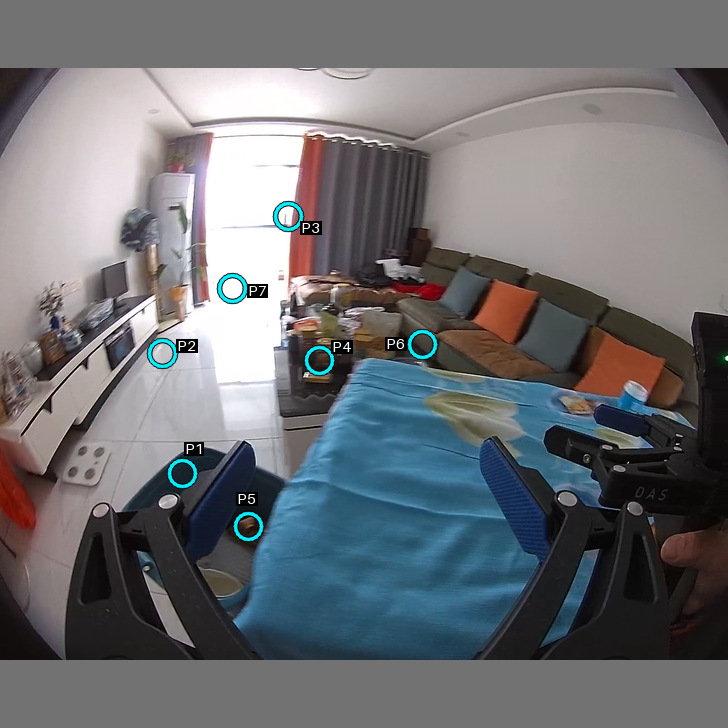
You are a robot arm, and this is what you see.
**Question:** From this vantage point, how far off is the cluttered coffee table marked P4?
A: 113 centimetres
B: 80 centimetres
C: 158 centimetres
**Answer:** A

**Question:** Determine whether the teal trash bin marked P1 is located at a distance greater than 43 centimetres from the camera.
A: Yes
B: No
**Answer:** B

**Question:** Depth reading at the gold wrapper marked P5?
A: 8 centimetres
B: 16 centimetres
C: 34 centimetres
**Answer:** C

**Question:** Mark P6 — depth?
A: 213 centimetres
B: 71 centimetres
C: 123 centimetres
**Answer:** A

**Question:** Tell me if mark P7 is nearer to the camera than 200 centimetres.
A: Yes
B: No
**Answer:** B

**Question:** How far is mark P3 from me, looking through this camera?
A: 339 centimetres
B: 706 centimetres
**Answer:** A

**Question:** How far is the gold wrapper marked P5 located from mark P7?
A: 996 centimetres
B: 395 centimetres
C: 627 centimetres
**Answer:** B

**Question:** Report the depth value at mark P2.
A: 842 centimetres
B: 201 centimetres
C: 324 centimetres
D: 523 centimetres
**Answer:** B

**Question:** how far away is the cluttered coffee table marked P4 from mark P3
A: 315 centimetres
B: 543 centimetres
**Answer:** A

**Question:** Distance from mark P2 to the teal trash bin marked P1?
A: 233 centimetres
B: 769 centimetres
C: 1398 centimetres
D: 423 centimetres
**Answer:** A

